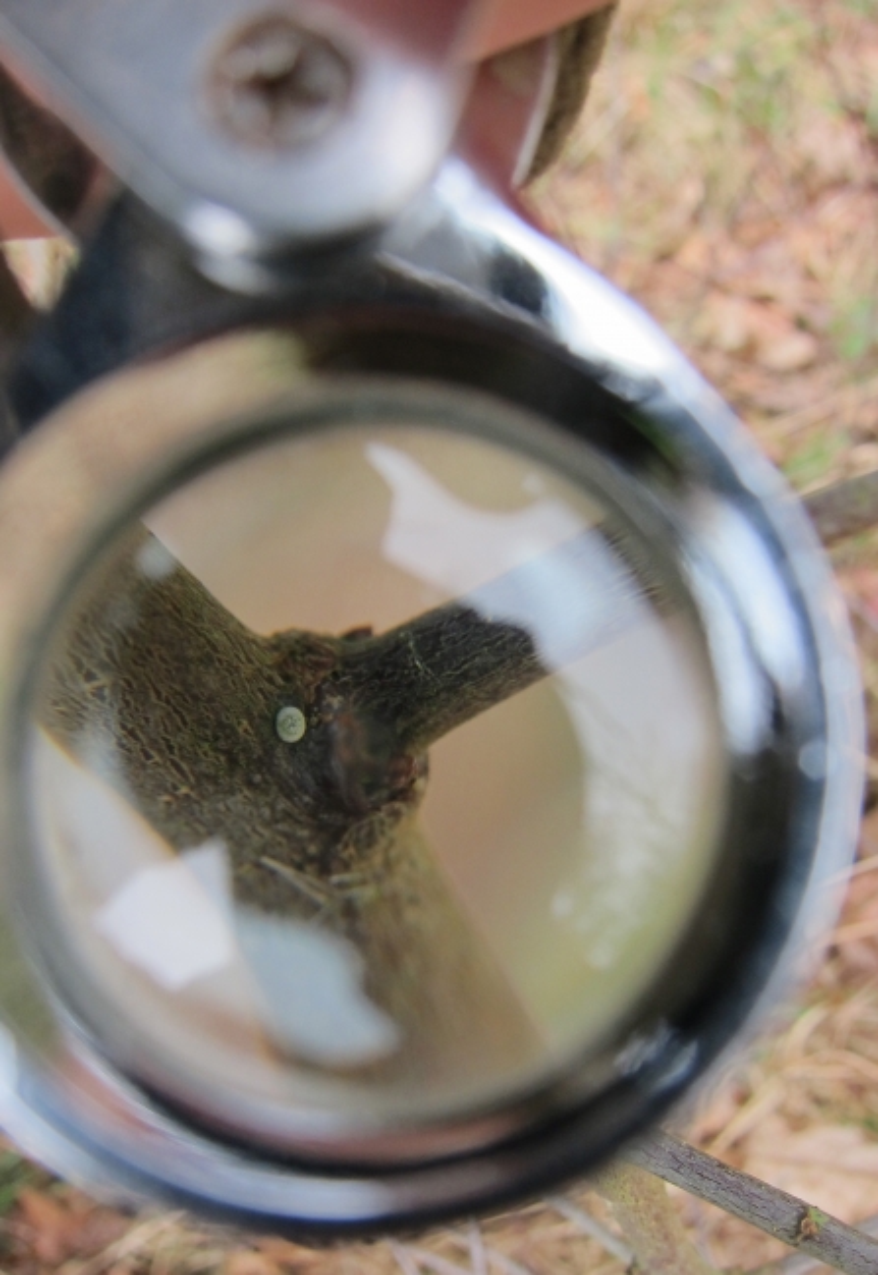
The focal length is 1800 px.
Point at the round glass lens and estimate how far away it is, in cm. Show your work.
Location: (370, 778)
Opposite edges: (169, 1097), (582, 448)
Size in the image = √((582 - 169)² + (1097 - 448)²) = 769 px
Actual size ≈ 2.1 cm
Depth = focal length · actual size / size in the image = 1800 · 2.1 / 769 = 4.9 cm
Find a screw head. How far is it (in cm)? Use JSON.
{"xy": [277, 85], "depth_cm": 4.7}
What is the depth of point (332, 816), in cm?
4.9
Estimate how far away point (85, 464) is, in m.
0.046
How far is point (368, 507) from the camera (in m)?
0.052
